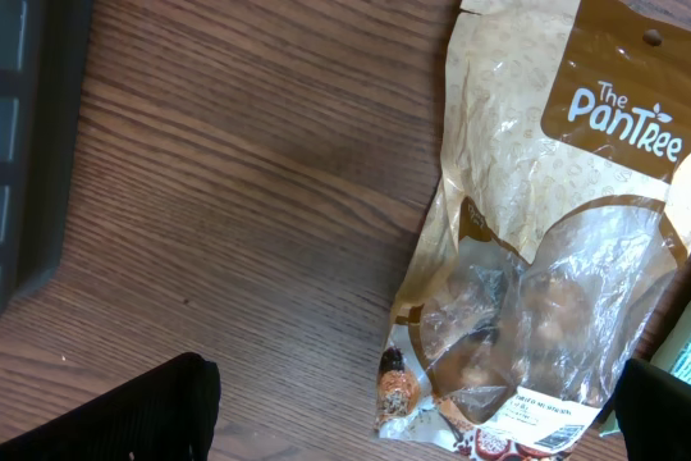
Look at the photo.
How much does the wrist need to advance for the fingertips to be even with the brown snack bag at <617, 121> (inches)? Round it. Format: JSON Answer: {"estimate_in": 4}
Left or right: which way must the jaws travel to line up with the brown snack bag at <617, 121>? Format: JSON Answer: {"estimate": "right"}
